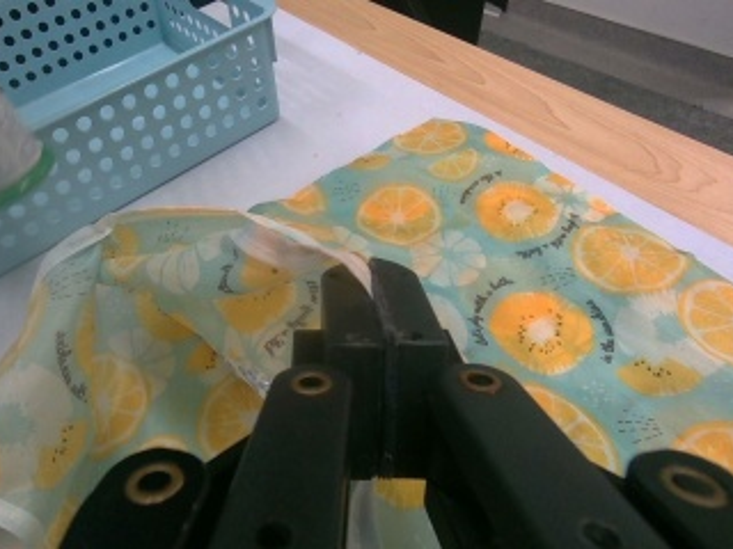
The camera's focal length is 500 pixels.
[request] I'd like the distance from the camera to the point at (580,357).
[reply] 24.8cm
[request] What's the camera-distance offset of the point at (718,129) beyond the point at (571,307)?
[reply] 108.3cm
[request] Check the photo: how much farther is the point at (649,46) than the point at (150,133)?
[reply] 121.2cm
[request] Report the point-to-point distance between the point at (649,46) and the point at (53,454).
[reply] 179.3cm
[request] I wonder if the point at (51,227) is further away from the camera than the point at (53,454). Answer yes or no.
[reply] yes
